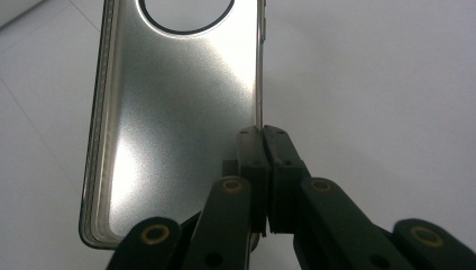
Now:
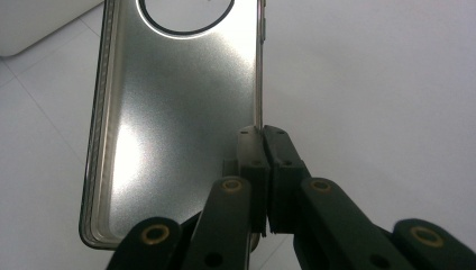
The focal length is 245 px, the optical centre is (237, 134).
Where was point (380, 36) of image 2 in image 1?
[418, 23]
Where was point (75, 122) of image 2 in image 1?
[55, 119]
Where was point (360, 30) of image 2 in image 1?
[394, 15]
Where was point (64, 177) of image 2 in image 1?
[42, 185]
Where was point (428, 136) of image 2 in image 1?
[472, 154]
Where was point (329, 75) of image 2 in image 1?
[353, 72]
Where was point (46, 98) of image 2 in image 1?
[23, 90]
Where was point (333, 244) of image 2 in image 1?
on the gripper
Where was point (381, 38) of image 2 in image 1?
[419, 26]
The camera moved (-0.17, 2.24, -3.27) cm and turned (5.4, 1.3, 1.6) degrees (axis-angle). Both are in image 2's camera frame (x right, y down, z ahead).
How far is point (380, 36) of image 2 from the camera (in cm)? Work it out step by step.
Same point in image 1: (418, 23)
Lens distortion: small
With the camera's turn undone = (418, 23) rotated by (-5.4, -1.3, -1.6) degrees = (400, 47)
Disparity in x = 400 − 380 = 20 px
Pixels from centre = 400 − 237 = 163 px
Depth = (focal length × move right − pixels from centre × move ahead) / disparity = (245 × (-0.17) − 163 × (-3.27)) / 20 = (-41.65 − (-533.01)) / 20 = 491.36 / 20 = 24.6 cm
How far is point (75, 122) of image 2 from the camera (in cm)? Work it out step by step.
Same point in image 1: (55, 119)
Lens distortion: small
With the camera's turn undone = (55, 119) rotated by (-5.4, -1.3, -1.6) degrees = (46, 147)
Disparity in x = 46 − 75 = -29 px
Pixels from centre = 46 − 237 = -191 px
Depth = (focal length × move right − pixels from centre × move ahead) / disparity = (245 × (-0.17) − (-191) × (-3.27)) / (-29) = (-41.65 − 624.57) / (-29) = -666.22 / (-29) = 23.0 cm
